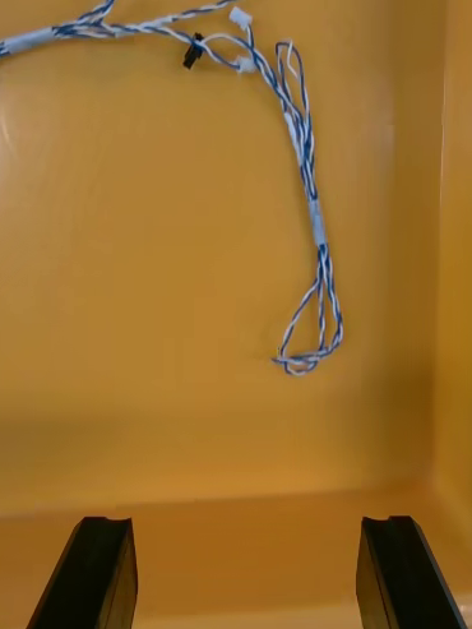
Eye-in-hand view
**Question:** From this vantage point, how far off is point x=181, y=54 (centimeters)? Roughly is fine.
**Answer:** Somewhere near 20cm.

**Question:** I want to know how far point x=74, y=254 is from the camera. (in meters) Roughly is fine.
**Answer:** I'd say 0.22m.

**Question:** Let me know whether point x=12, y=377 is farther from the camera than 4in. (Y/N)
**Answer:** Y

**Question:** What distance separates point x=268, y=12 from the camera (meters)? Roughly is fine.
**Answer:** 0.20m from the camera.

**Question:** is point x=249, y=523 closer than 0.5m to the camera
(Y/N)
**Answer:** Y

